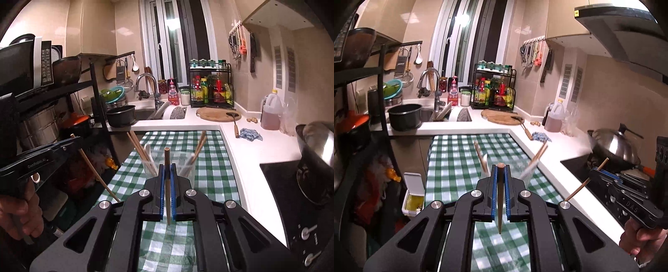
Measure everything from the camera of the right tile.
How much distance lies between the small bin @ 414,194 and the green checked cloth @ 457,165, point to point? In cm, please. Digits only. 65.8
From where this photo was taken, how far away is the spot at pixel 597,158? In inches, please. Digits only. 19.5
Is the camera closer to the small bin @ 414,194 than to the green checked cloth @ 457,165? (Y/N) N
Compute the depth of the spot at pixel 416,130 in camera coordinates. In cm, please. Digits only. 63.1
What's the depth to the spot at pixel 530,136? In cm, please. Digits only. 74.4
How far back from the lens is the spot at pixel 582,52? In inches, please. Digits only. 28.3
